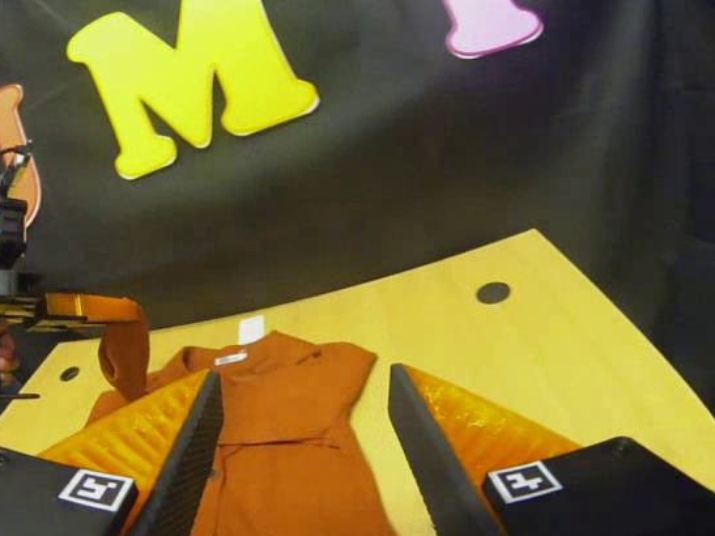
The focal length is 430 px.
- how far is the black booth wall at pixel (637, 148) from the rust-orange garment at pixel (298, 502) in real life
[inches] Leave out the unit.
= 35
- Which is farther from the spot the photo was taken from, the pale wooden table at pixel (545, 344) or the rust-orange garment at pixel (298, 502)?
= pale wooden table
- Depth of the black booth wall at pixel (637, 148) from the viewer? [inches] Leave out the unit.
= 28
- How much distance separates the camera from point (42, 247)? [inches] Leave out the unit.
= 26
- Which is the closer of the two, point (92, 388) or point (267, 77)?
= point (267, 77)
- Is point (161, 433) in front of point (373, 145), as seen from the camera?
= Yep.
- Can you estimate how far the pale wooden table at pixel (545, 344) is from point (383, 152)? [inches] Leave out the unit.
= 16
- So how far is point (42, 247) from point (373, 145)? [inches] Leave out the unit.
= 26
